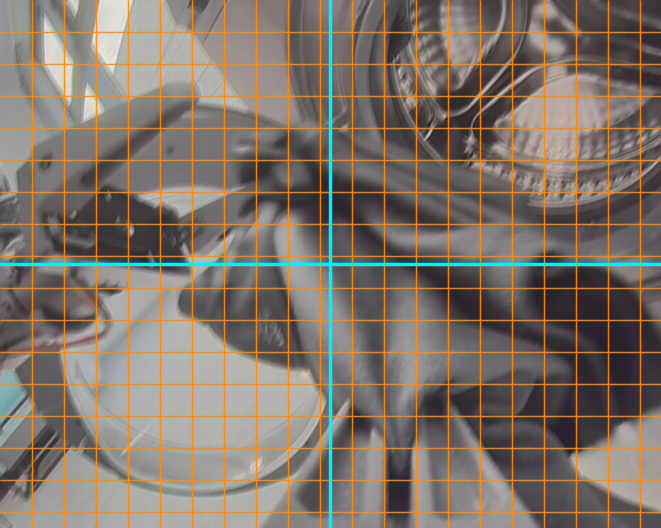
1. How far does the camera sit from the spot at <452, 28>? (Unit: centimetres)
Maybe 46.2 centimetres.
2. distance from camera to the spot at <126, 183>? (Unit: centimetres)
Somewhere near 32.6 centimetres.
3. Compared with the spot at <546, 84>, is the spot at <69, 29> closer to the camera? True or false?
false
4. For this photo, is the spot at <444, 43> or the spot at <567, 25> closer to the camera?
The spot at <567, 25> is nearer the lens.
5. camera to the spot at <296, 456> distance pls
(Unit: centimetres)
33.7 centimetres, roughly.
